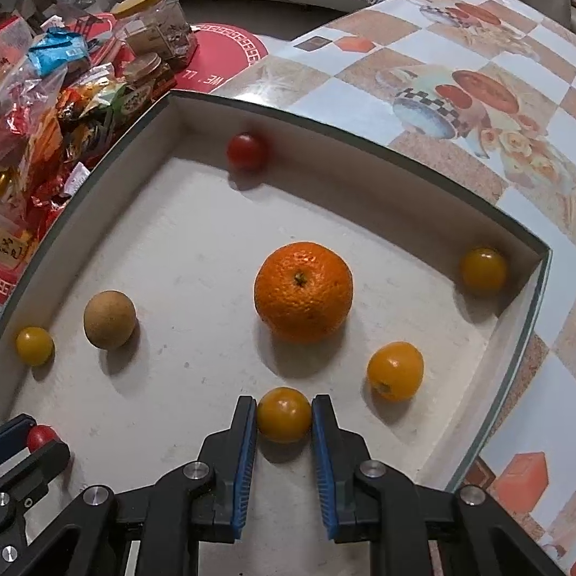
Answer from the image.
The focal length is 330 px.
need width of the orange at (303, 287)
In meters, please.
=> 0.034 m
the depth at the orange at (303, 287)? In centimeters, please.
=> 11.1 cm
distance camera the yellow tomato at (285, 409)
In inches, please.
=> 4.4 in
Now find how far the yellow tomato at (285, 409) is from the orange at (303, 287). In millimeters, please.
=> 42 mm
